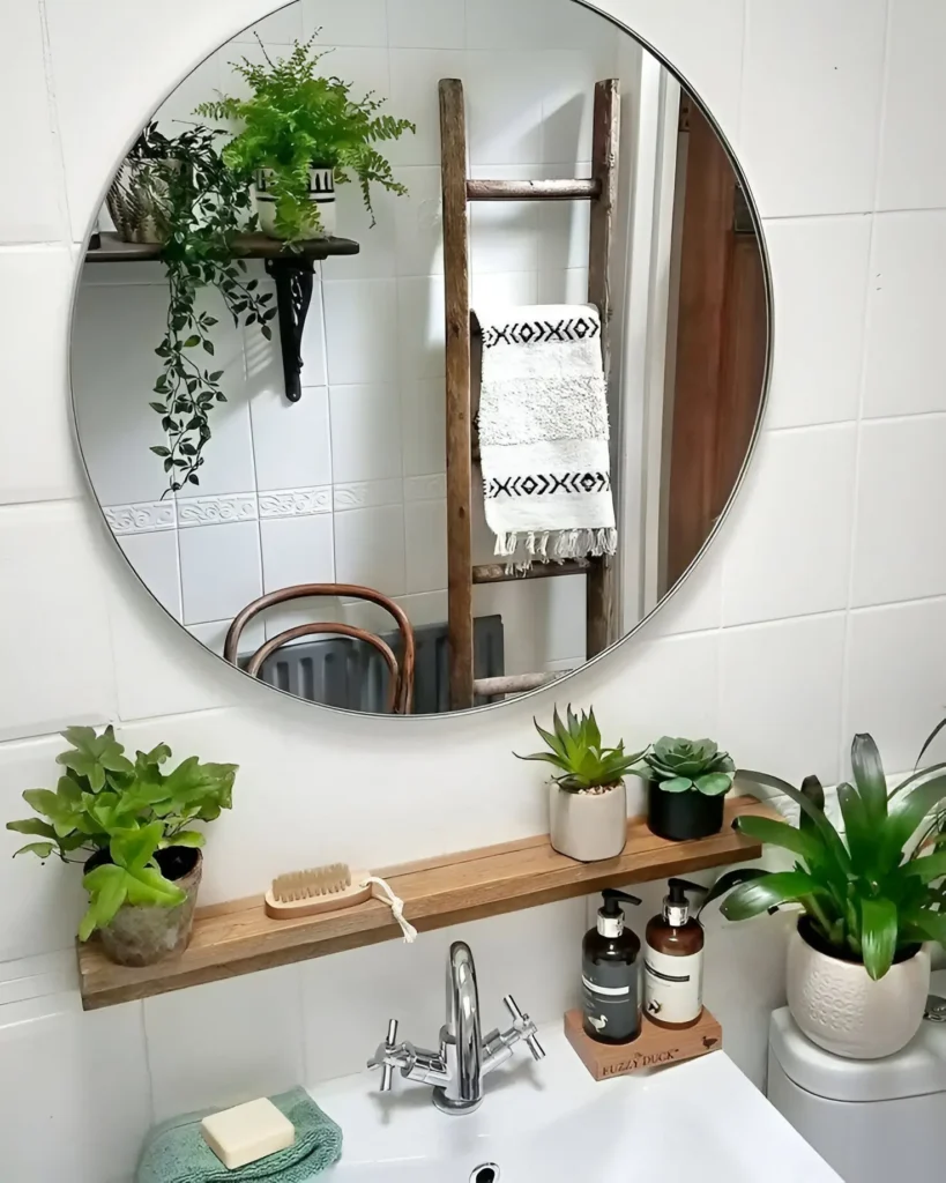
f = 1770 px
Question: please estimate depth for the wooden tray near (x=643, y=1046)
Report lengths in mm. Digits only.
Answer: 1921

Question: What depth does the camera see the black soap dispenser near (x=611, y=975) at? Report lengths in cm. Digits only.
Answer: 190.6

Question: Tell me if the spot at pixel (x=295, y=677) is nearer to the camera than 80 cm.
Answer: No

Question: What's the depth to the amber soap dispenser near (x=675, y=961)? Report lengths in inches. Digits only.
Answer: 75.6

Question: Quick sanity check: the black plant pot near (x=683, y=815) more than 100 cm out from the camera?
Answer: Yes

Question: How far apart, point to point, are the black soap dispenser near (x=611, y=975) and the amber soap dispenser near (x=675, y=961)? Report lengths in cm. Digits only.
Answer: 7.2

